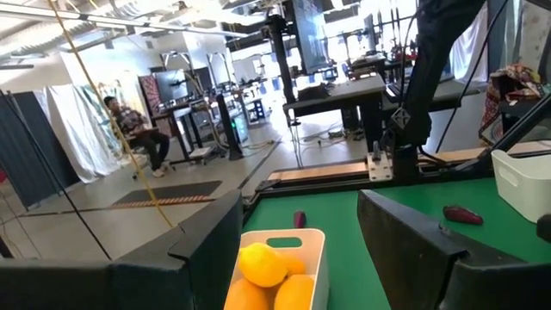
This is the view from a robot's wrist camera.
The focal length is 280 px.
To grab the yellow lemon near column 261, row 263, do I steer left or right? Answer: Left!
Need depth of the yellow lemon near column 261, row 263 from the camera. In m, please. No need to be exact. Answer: About 0.35m from the camera.
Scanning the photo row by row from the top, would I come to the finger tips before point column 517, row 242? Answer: Yes.
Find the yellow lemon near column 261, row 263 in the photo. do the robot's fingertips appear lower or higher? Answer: In the photo, the robot's fingertips appear higher than the yellow lemon near column 261, row 263.
